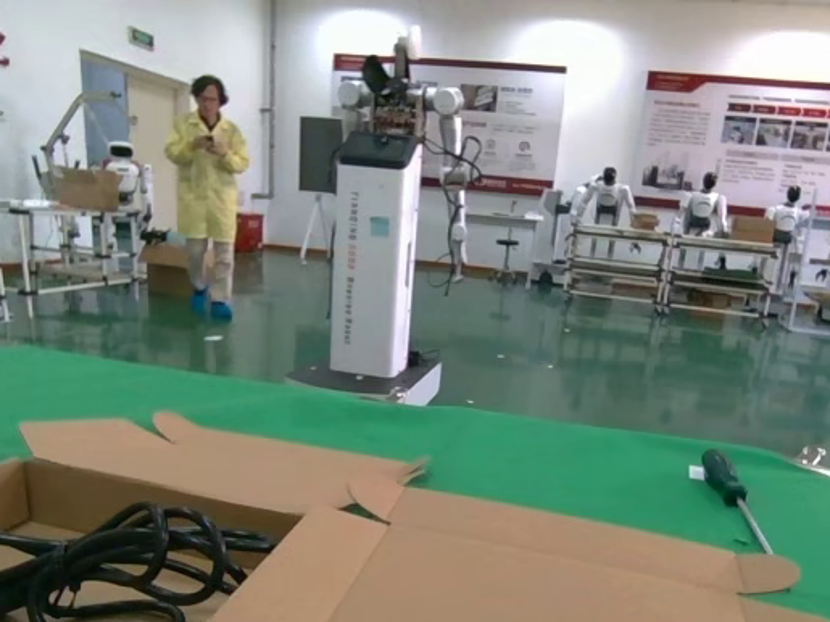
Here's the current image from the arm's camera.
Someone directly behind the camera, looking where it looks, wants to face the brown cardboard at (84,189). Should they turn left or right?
Left
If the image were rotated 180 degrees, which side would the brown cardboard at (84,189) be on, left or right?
Right
